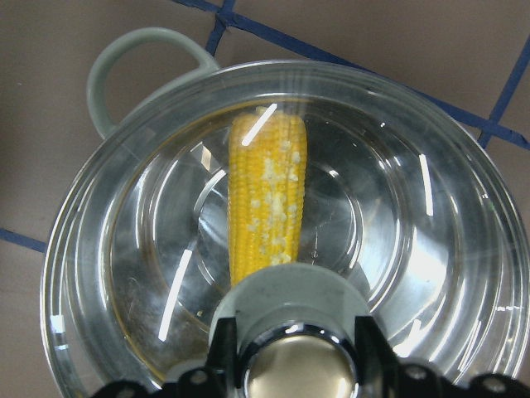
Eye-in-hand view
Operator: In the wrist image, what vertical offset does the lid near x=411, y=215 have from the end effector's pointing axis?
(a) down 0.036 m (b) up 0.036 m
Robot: b
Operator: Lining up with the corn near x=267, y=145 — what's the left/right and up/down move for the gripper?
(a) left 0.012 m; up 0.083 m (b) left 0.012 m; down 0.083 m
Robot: a
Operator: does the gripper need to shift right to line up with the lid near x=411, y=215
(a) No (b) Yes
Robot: b
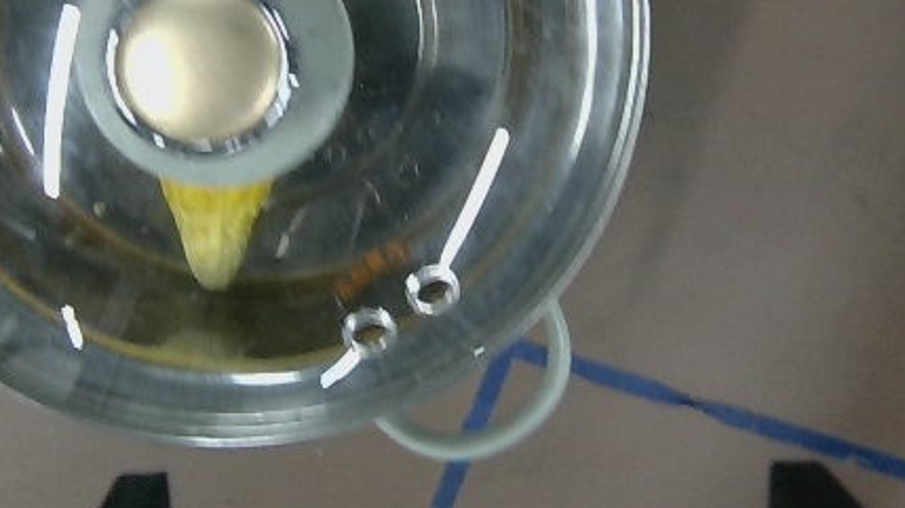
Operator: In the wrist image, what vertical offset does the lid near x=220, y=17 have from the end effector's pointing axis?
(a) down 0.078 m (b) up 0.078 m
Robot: b
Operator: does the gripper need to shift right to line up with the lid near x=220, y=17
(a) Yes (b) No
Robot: b
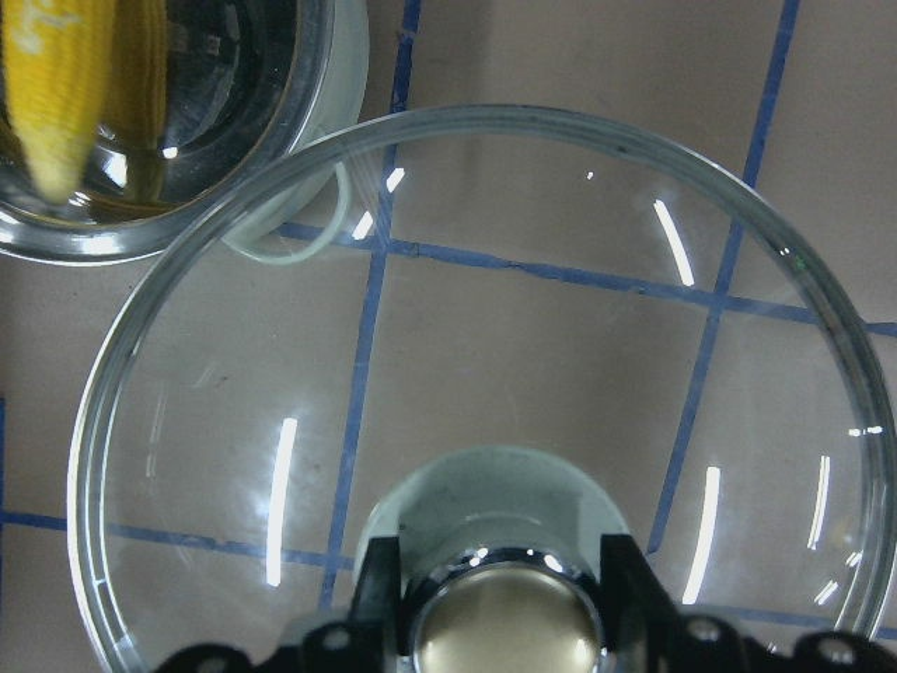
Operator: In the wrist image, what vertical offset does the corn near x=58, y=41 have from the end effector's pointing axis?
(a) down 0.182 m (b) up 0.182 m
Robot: b
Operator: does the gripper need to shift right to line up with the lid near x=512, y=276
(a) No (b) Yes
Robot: b
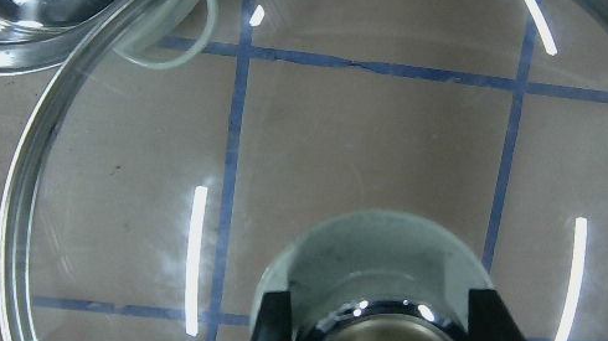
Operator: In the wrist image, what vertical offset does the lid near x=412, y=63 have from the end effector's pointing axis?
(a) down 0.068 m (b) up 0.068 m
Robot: b
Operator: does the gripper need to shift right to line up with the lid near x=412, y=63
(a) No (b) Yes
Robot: b
